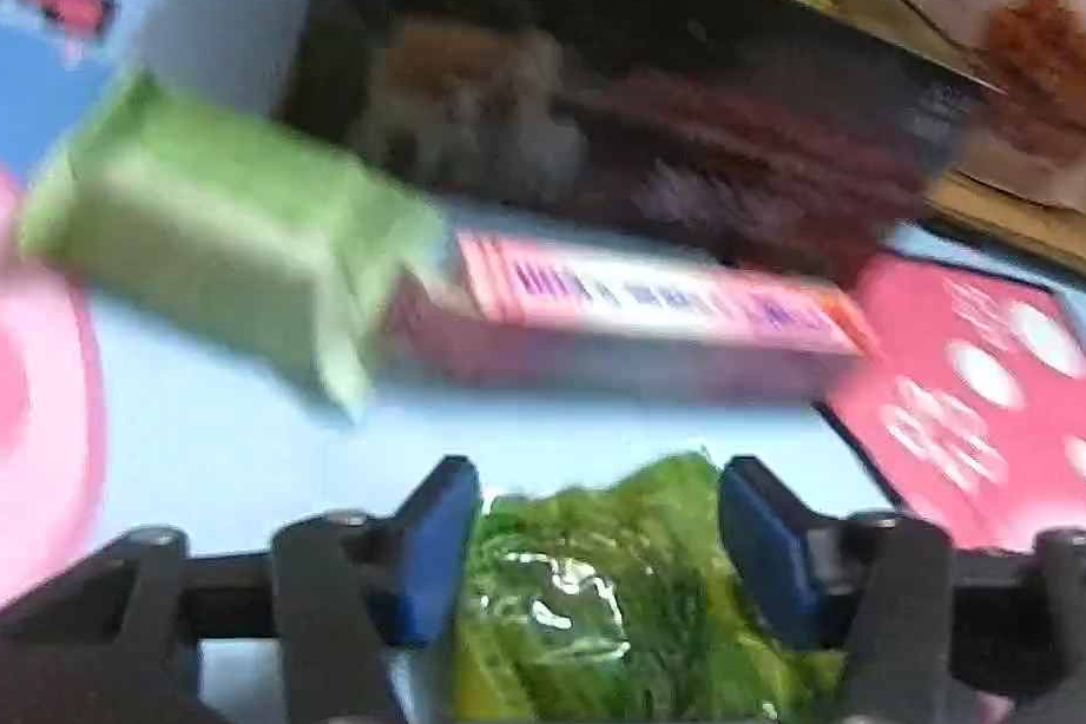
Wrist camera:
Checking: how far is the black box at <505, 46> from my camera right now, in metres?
0.202 metres

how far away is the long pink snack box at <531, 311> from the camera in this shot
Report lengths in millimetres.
179 millimetres

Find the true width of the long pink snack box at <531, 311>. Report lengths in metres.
0.031 metres

